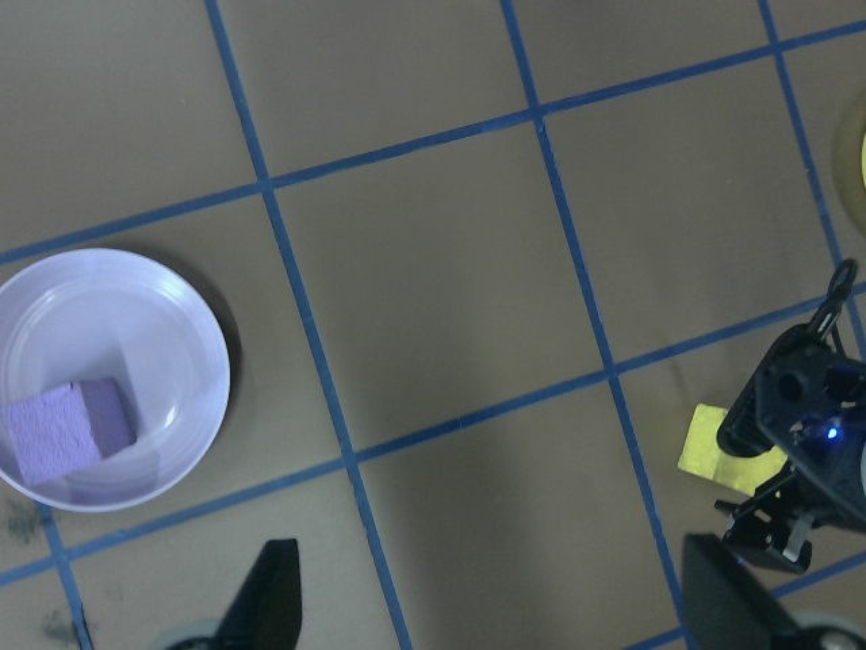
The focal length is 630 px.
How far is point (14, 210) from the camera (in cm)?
50.2
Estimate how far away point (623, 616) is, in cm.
55.3
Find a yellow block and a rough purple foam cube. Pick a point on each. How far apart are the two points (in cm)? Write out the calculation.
Yellow block: at (701, 459), depth ≈ 55.2 cm
Rough purple foam cube: at (73, 425), depth ≈ 44.1 cm
Difference in the image plane ≈ 49.3 cm
Depth difference = 55.2 - 44.1 = 11.1 cm
Straight-line distance = √(difference in the image plane² + depth difference²) = √(49.3² + 11.1²) = 50.5 cm
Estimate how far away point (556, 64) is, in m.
0.562
